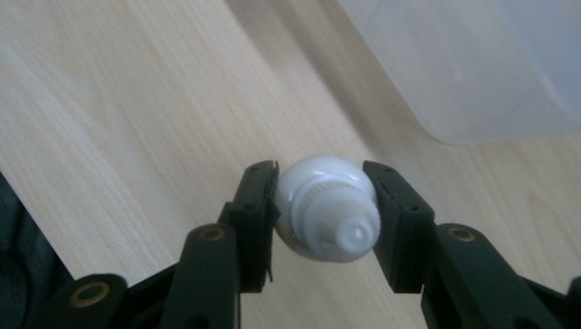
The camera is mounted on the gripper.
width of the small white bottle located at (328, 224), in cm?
2.8cm.

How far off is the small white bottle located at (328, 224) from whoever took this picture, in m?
0.072m.

